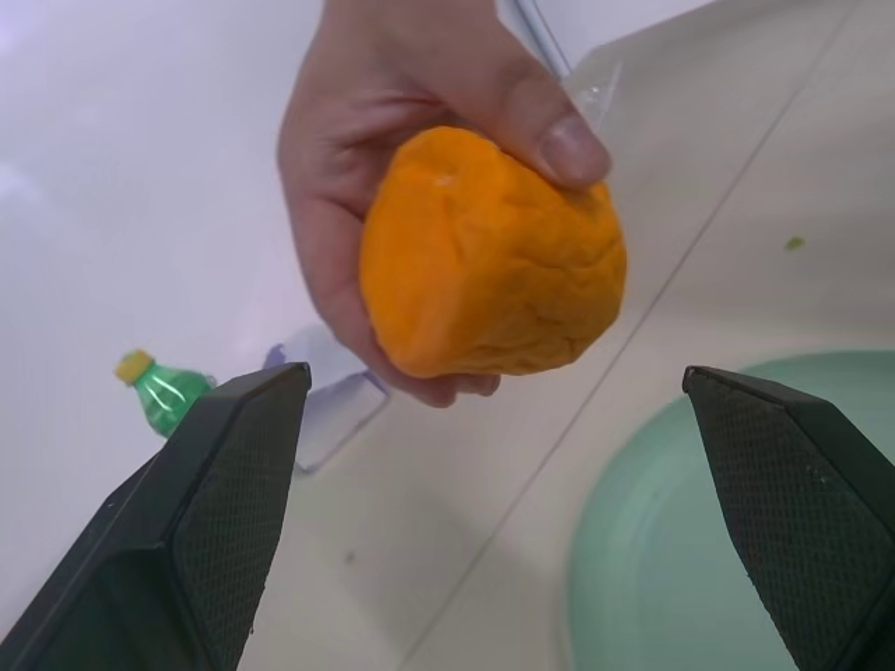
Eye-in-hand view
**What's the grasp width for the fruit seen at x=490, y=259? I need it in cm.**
Best guess: 6.8 cm.

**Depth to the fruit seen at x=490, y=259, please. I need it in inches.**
It's 4.4 in away.

